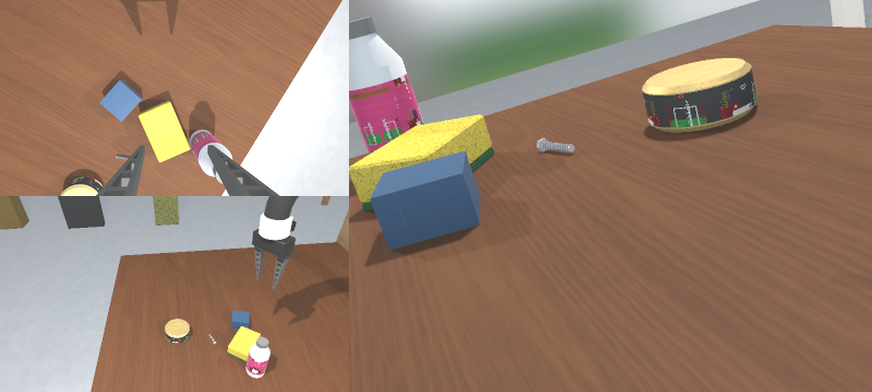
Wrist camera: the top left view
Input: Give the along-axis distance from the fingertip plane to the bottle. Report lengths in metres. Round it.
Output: 0.15
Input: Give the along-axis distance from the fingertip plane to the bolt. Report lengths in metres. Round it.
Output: 0.21
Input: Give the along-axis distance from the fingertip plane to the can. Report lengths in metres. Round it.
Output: 0.18
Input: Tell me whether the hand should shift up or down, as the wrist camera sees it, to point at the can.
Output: down
